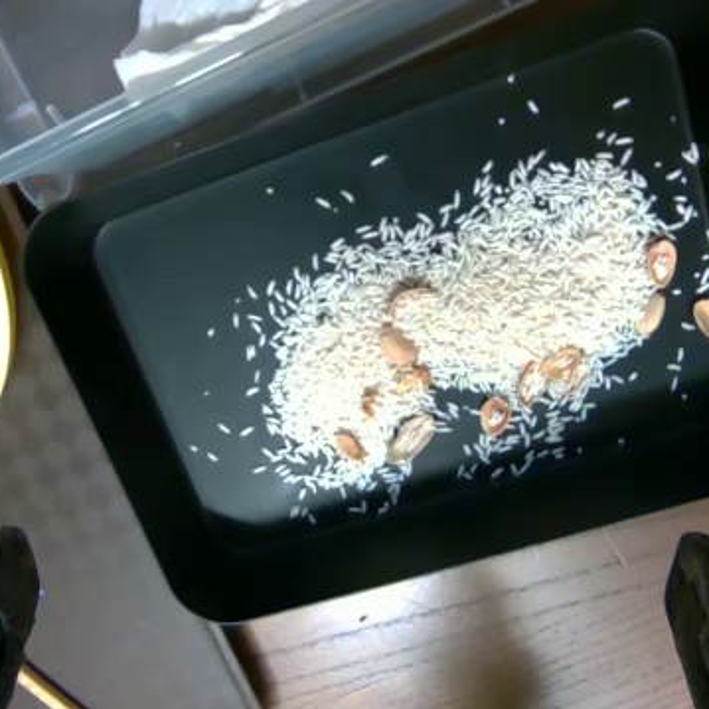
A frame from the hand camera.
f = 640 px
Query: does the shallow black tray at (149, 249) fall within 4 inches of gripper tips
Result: no
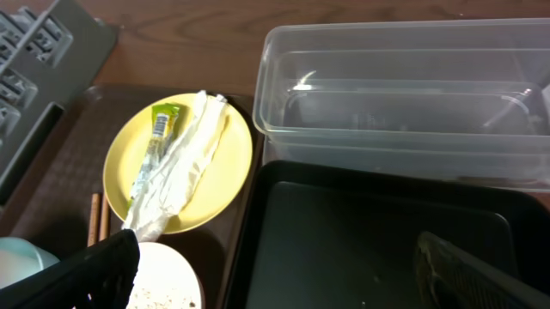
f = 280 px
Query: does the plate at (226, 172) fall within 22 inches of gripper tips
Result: yes
